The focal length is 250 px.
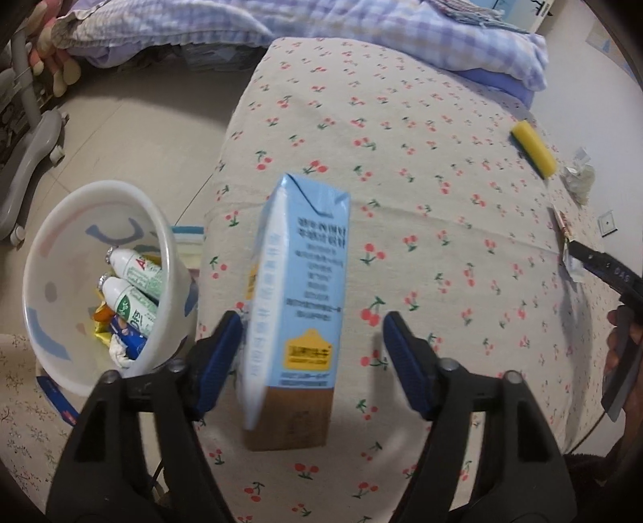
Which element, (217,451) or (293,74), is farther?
(293,74)

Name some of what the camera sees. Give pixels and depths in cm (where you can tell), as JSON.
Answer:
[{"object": "trash bowl", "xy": [52, 241]}, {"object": "upright milk carton", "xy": [297, 306], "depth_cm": 9.6}]

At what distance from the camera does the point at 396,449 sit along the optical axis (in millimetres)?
110

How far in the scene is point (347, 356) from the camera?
0.428 feet

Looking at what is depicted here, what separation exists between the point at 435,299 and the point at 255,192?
0.470ft

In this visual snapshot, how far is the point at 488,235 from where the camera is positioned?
6.83 inches

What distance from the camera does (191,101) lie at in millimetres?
601

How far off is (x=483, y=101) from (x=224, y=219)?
1.339ft

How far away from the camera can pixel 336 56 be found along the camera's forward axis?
240mm

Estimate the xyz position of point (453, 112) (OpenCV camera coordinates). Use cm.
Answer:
(17.2, -17.2, 23.1)

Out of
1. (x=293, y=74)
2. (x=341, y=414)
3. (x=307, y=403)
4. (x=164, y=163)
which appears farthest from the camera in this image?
(x=164, y=163)

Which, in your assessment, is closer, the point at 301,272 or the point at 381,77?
the point at 301,272

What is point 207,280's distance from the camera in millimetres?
145

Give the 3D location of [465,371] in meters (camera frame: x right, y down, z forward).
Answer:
(0.055, 0.042, 0.068)

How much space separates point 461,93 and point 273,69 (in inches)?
10.53

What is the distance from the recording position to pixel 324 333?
0.10m

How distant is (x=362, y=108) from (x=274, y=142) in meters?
0.09

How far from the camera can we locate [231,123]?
19.5cm
